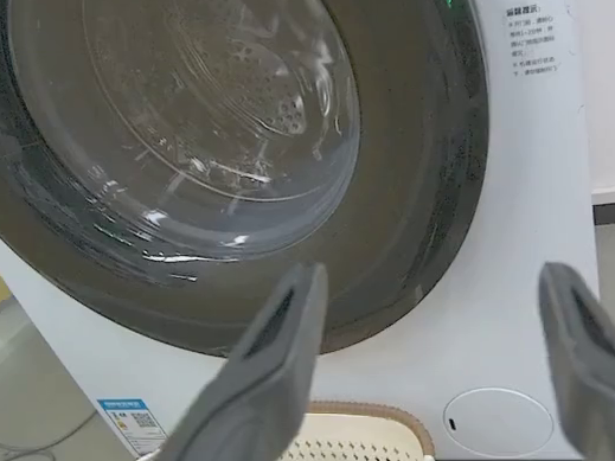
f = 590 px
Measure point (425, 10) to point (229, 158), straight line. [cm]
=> The distance is about 27.0 cm.
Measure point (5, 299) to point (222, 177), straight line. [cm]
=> The distance is about 92.3 cm.
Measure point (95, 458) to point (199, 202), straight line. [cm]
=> The distance is about 51.8 cm.
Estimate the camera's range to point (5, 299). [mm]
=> 1313 mm from the camera.
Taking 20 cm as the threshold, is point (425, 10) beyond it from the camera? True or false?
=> true
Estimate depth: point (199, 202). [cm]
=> I'd estimate 60.5 cm.
